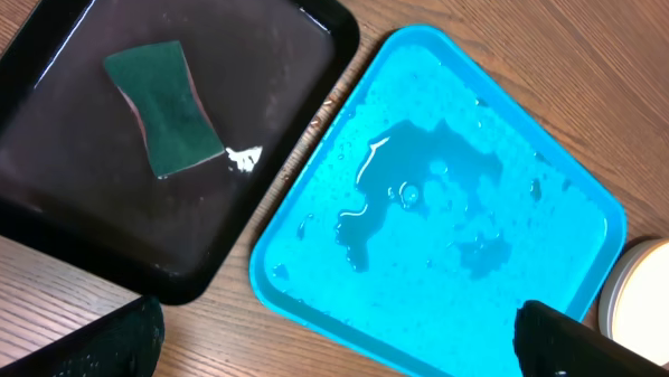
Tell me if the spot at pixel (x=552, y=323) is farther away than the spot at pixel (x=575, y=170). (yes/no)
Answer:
no
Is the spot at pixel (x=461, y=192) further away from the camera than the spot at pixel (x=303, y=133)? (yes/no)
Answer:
yes
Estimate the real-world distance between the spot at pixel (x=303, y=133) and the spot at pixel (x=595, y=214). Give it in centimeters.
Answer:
~39.8 cm
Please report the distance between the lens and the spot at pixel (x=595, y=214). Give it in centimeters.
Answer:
~45.6 cm
